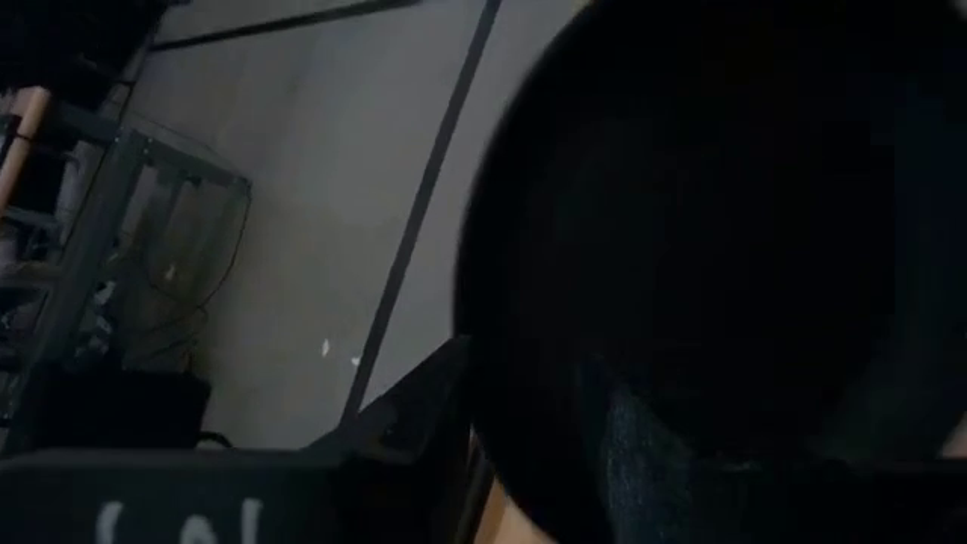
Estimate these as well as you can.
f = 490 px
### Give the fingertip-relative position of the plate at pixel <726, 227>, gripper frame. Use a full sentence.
Along the gripper's own axes, the plate at pixel <726, 227> is offset from the fingertips by 2.6 inches to the right, 0.7 inches up and 2.1 inches forward.

